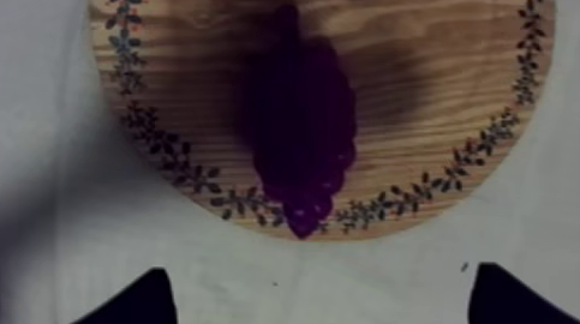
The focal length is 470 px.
Query: What's the distance from my viewpoint to the grapes seen at (300, 133)?
Result: 24.7 centimetres
Query: Work out how far the board seen at (454, 60) is from the camera's viewpoint.
Result: 28.3 centimetres
Query: What depth does the camera see the spot at pixel (23, 310) at?
Result: 29.5 centimetres
Query: Tell me how far into the scene the spot at pixel (12, 276) sits, measured from the camera.
Result: 28.6 centimetres
Query: Find which of the spot at pixel (292, 292) and the spot at pixel (53, 81) lies farther from the camera.
Result: the spot at pixel (292, 292)
